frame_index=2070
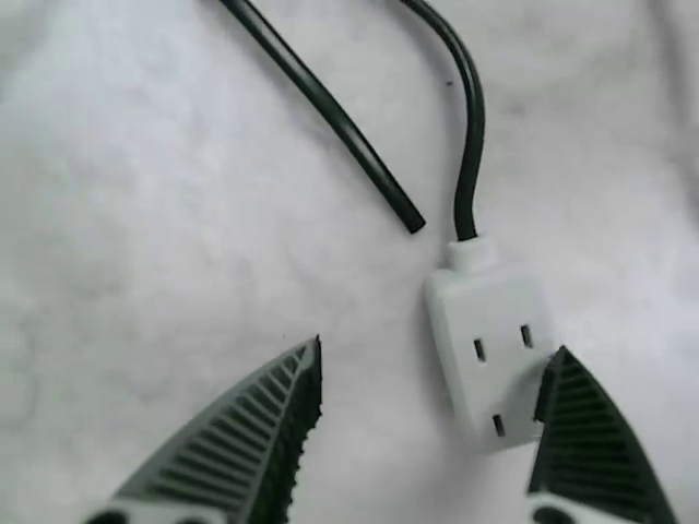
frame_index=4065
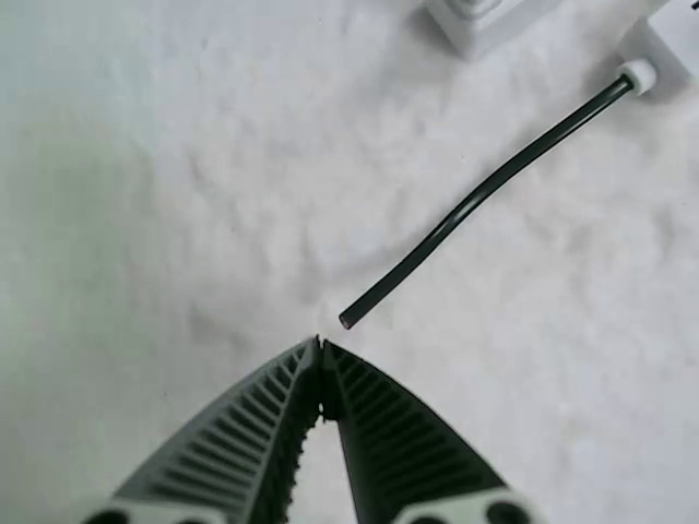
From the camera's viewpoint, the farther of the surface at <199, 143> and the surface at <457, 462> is the surface at <199, 143>.
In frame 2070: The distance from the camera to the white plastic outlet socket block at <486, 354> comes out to 125 mm.
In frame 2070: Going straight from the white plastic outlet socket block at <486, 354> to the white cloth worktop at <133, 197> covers 95 mm.
